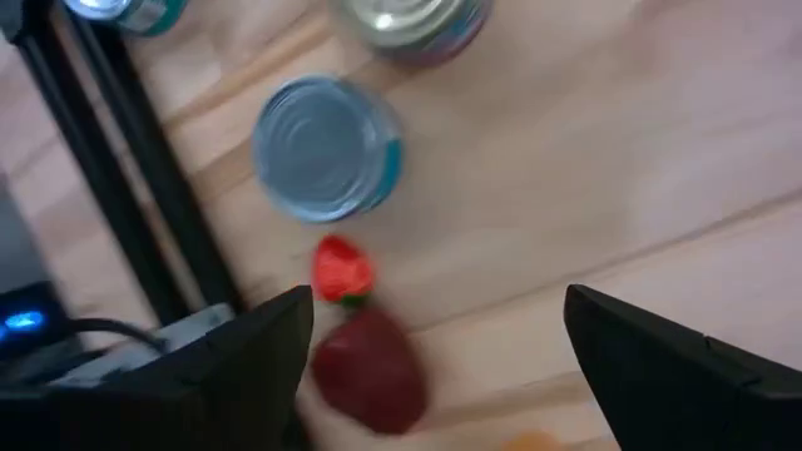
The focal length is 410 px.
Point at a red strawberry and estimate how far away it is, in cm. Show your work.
Pixel: (366, 363)
Opposite edges: (334, 330), (413, 424)
Size in the image = √((413 - 334)² + (424 - 330)²) = 123 px
Physical size ≈ 7.6 cm
Depth = focal length × physical size / size in the image = 410 × 7.6 / 123 = 25.3 cm
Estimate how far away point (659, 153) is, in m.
0.207
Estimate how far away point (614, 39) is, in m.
0.203
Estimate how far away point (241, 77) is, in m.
0.272
